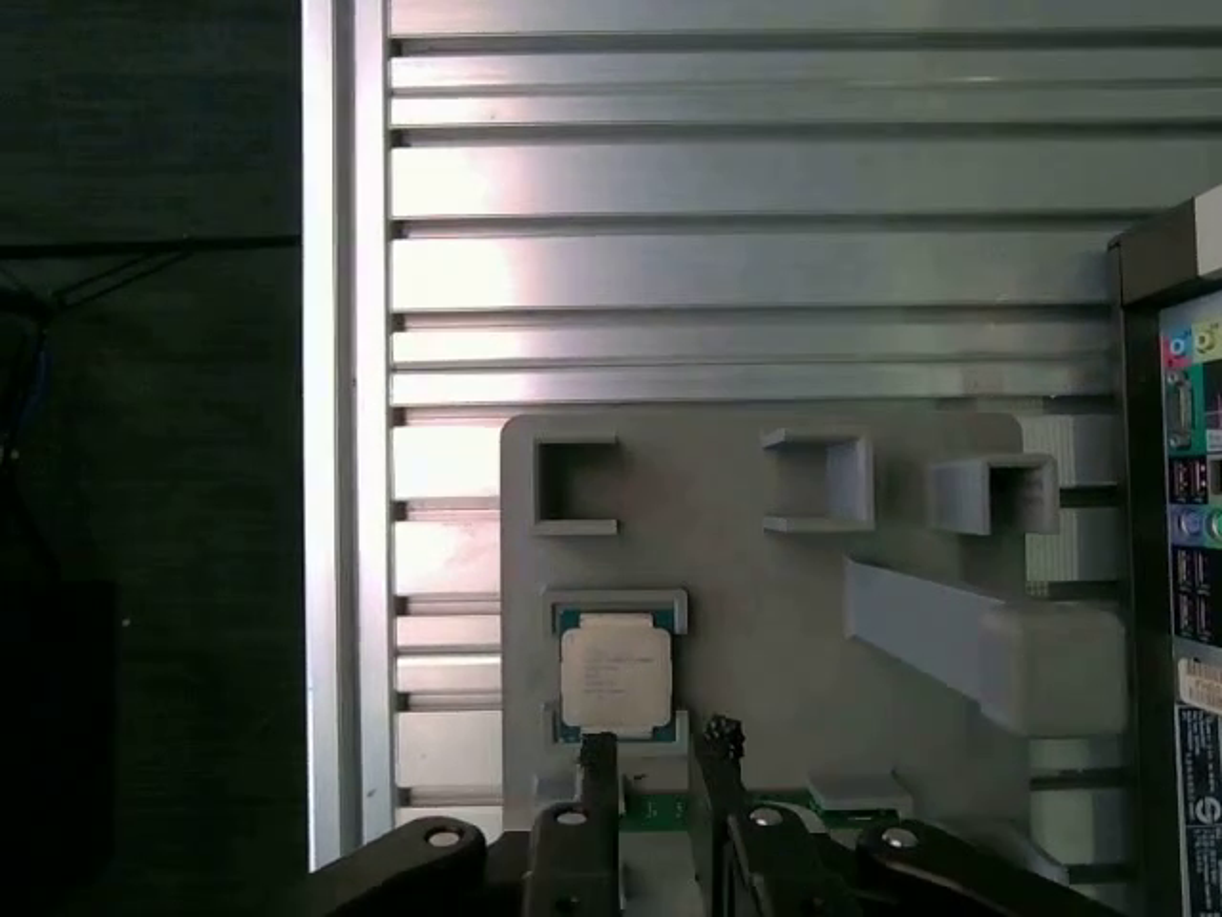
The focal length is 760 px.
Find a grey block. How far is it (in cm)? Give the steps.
Position in the image: (982, 495)
Edges: (929, 496), (1055, 492)
Apparent size = sqrt((1055 - 929)^2 + (496 - 492)^2) = 126 px
Physical size ≈ 4.6 cm
Distance = focal length * physical size / apparent size = 760 * 4.6 / 126 = 27.7 cm
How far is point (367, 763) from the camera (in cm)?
31.5
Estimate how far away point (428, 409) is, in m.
0.323
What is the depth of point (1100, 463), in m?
0.319
